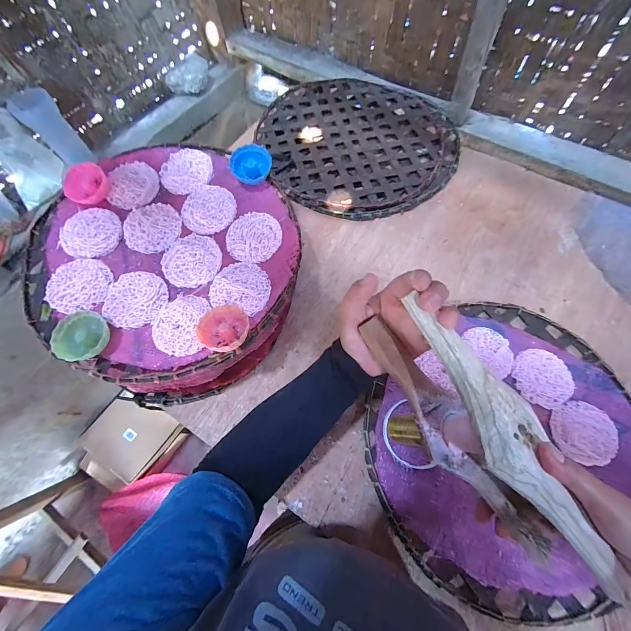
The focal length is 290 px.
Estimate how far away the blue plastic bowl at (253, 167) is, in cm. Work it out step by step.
Edges: (229, 164), (271, 164)
Actual size ≈ 6.5 cm
Size in pixels = 271 − 229 = 42 px
Depth = focal length × actual size ÷ size in pixels = 290 × 6.5 ÷ 42 = 44.9 cm
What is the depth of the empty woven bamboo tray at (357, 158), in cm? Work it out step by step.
Edges: (254, 141), (460, 141)
Actual size ≈ 42.6 cm
Size in pixels = 460 − 254 = 206 px
Depth = focal length × actual size ÷ size in pixels = 290 × 42.6 ÷ 206 = 60.0 cm
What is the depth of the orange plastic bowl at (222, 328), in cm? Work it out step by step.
Edges: (196, 328), (249, 328)
Actual size ≈ 6.5 cm
Size in pixels = 249 − 196 = 53 px
Depth = focal length × actual size ÷ size in pixels = 290 × 6.5 ÷ 53 = 35.6 cm
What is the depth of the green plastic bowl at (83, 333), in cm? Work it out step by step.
Edges: (50, 337), (110, 337)
Actual size ≈ 7.3 cm
Size in pixels = 110 − 50 = 60 px
Depth = focal length × actual size ÷ size in pixels = 290 × 7.3 ÷ 60 = 35.3 cm
